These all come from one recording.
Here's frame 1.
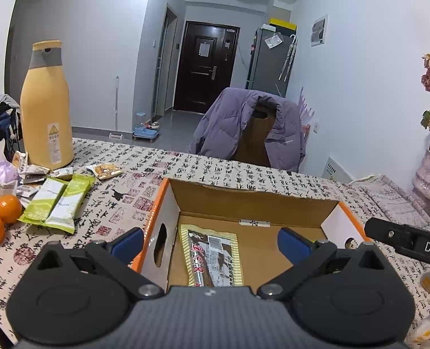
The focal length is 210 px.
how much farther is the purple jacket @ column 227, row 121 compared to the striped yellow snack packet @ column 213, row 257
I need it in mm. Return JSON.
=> {"answer_mm": 814}
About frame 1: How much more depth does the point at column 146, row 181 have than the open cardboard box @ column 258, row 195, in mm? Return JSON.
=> {"answer_mm": 93}
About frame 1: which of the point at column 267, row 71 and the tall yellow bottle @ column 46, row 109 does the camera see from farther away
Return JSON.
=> {"answer": "point at column 267, row 71"}
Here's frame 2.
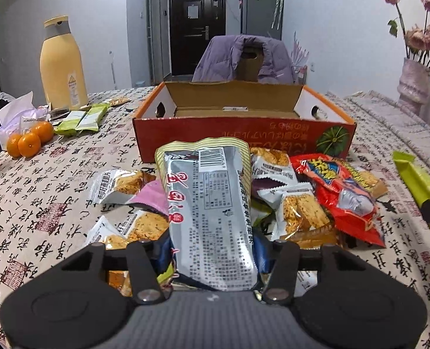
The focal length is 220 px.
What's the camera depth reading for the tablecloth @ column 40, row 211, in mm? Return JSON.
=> {"answer_mm": 223}
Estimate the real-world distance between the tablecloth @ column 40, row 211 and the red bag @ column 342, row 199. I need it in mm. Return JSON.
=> {"answer_mm": 371}
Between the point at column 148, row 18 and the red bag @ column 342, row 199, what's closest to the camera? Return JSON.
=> {"answer": "red bag @ column 342, row 199"}
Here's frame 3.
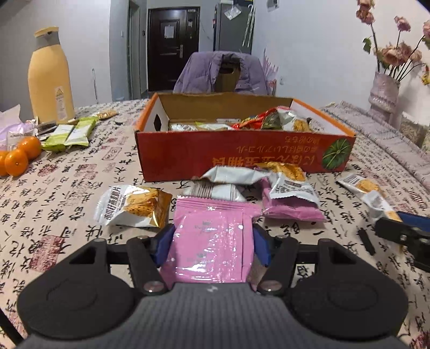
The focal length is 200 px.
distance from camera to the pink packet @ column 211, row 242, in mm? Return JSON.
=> {"answer_mm": 134}
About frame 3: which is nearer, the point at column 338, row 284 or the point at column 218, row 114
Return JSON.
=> {"answer": "point at column 338, row 284"}
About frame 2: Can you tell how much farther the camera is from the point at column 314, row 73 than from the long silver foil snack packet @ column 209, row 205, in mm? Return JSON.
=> {"answer_mm": 1540}
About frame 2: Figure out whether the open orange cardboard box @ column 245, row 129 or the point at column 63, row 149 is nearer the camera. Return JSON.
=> {"answer": "open orange cardboard box @ column 245, row 129"}
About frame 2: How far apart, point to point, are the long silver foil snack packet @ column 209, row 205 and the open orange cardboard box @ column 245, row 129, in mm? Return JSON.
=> {"answer_mm": 165}
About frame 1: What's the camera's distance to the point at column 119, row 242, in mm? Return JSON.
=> {"answer_mm": 101}
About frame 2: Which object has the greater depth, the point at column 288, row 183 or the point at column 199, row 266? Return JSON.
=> {"answer": "point at column 288, row 183"}
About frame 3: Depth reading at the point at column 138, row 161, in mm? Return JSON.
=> {"answer_mm": 295}
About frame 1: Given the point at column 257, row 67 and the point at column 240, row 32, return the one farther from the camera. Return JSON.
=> {"answer": "point at column 240, row 32"}
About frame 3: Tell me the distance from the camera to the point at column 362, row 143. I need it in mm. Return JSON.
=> {"answer_mm": 435}
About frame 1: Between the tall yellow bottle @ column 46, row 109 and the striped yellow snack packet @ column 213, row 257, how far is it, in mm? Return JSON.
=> {"answer_mm": 451}
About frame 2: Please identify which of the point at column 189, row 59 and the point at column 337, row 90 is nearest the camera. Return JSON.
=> {"answer": "point at column 337, row 90"}
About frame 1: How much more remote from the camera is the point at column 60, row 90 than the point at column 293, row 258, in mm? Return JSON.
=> {"answer_mm": 237}
